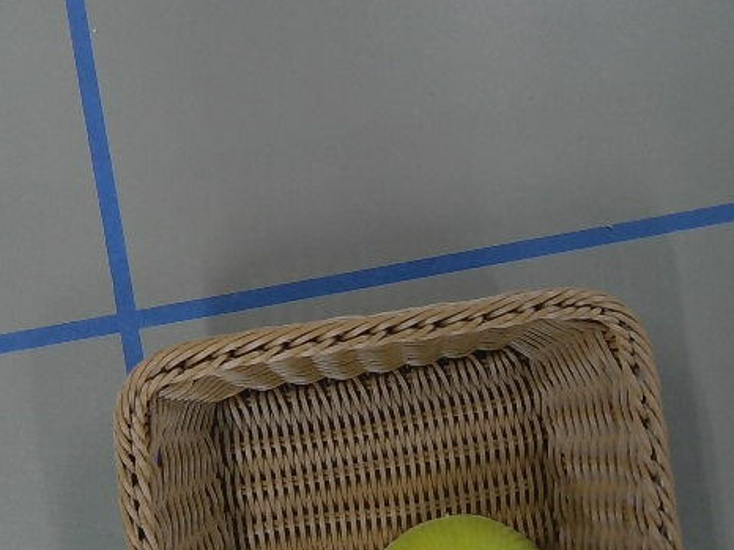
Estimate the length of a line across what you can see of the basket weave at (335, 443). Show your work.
True size ≈ 24.9 cm
Endpoints: (117, 443), (665, 443)
Apparent size = 665 − 117 = 548 px
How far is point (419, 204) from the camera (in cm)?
40.4
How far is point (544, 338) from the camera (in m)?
0.369
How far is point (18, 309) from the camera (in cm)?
39.2
